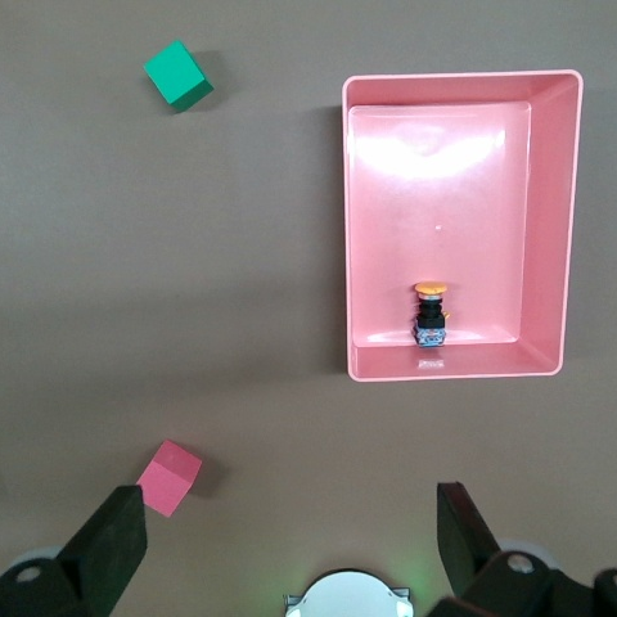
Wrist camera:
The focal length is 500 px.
Is the pink bin at (459, 161) small enough across to fit a 40 cm opening? yes
Planning a pinch grasp on the green cube at (174, 71): how wide is it? Use a full sentence. The green cube at (174, 71) has a width of 4.8 cm.
how far is it the pink bin at (459, 161) to the green cube at (174, 71)
Use a full sentence. As the crow flies, the pink bin at (459, 161) to the green cube at (174, 71) is 34.6 cm.
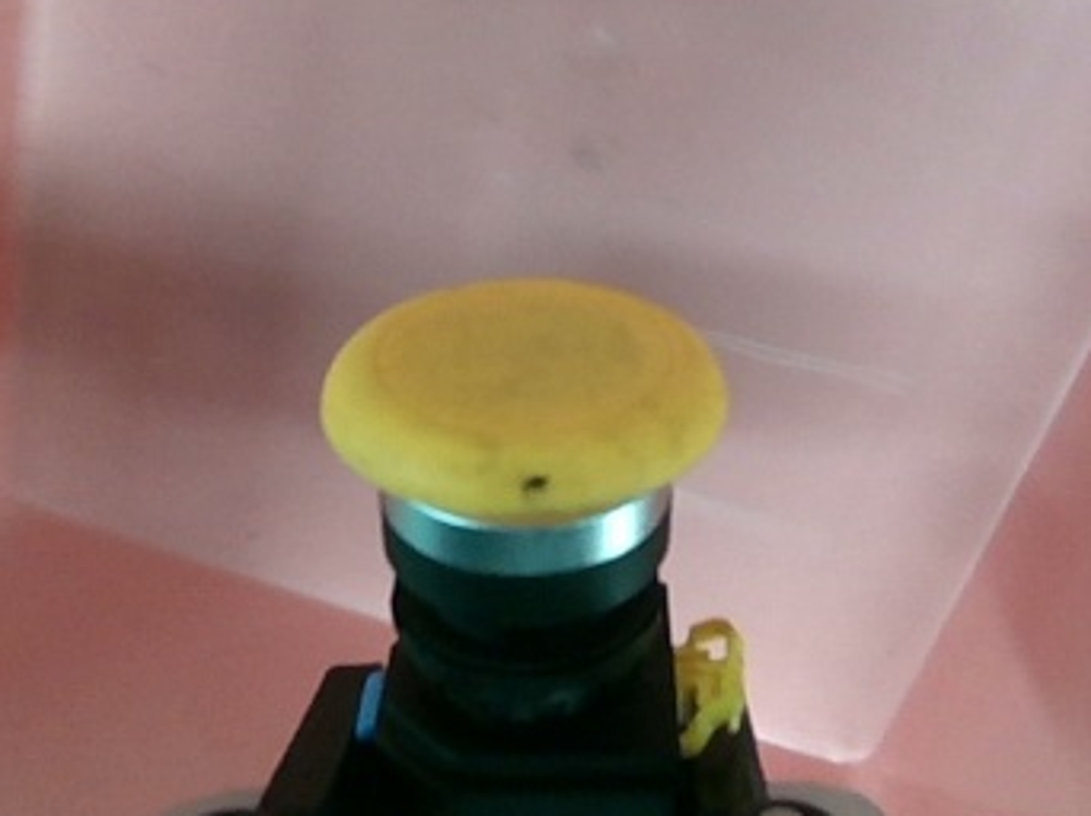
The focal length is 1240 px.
Is the round button at (537, 400) small enough across to fit a 2 cm opening? no
